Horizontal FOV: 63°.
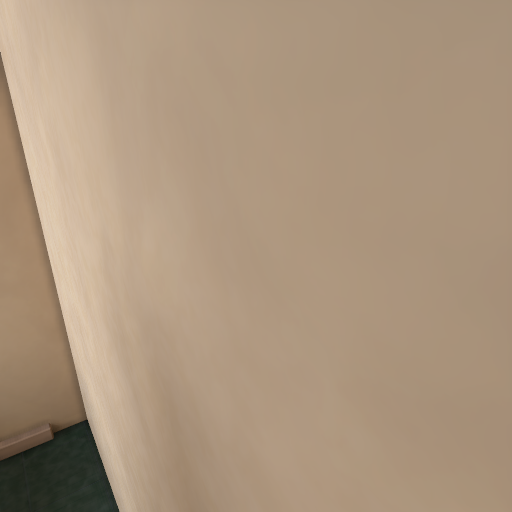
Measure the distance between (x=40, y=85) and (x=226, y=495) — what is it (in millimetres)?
821

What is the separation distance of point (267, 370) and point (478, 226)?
17.4 cm

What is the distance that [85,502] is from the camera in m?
1.805

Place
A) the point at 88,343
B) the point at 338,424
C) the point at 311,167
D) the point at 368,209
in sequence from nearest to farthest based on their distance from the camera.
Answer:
the point at 368,209 → the point at 311,167 → the point at 338,424 → the point at 88,343

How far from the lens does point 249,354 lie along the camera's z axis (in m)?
0.283

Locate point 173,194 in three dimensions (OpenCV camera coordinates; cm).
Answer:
(-6.7, -5.0, 33.6)

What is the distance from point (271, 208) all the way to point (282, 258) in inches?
1.07

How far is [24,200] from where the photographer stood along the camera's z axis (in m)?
1.688

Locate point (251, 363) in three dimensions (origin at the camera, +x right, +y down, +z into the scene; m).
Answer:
(-0.003, 0.074, 0.284)

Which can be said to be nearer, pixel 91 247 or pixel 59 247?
pixel 91 247

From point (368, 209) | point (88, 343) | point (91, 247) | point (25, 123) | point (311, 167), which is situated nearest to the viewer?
point (368, 209)

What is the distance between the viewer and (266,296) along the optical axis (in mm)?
244

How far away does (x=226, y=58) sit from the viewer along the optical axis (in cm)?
22.1

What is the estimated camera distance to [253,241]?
0.242m

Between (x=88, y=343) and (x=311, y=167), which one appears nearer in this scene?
(x=311, y=167)

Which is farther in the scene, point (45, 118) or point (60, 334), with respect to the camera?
point (60, 334)

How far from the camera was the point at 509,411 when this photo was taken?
12.9 cm

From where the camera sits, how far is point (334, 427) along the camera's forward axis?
0.215 meters

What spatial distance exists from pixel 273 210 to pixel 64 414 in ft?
7.618

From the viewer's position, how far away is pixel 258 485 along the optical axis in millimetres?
325

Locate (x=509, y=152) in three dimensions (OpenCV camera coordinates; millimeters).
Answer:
(69, -28, 112)

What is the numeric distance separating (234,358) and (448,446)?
0.580 feet
